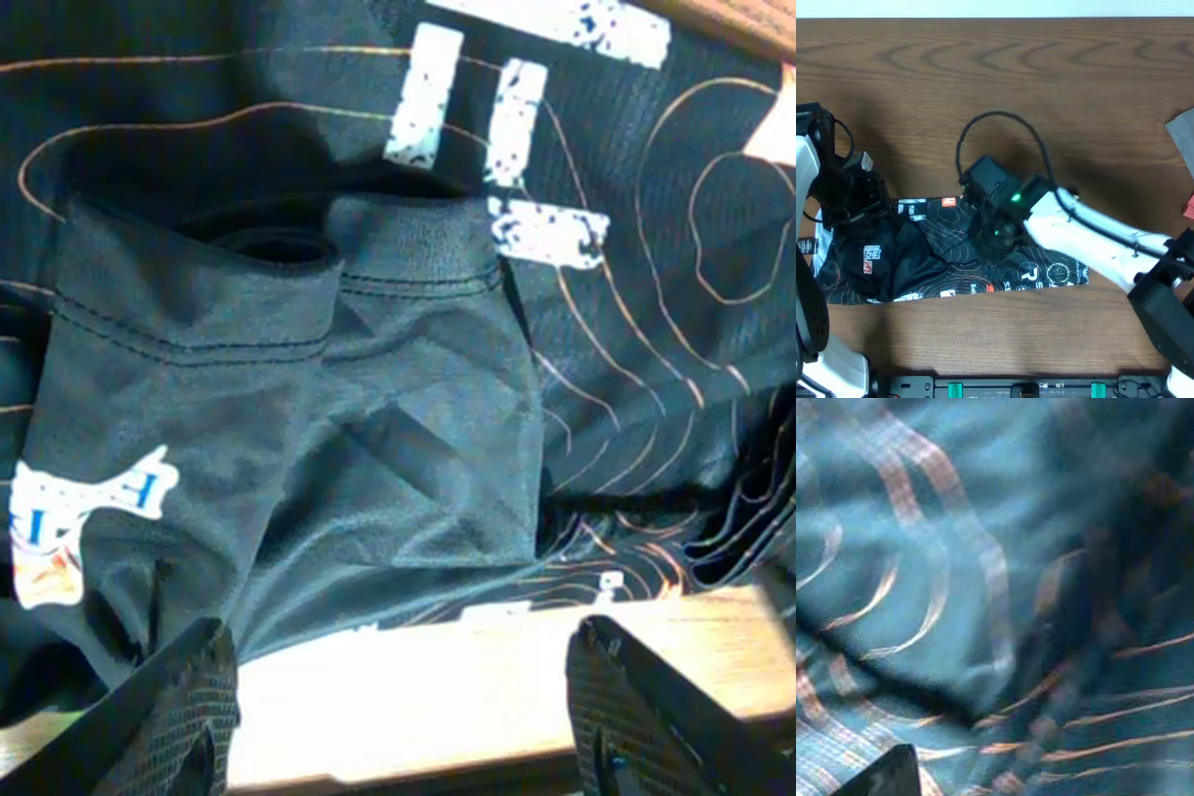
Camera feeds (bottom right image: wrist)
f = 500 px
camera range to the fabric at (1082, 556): 109 mm
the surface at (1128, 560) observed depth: 106 mm
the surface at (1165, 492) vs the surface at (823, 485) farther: the surface at (823, 485)
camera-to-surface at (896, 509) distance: 119 mm
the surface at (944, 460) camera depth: 110 mm
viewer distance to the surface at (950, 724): 134 mm
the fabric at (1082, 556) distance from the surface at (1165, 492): 22 mm
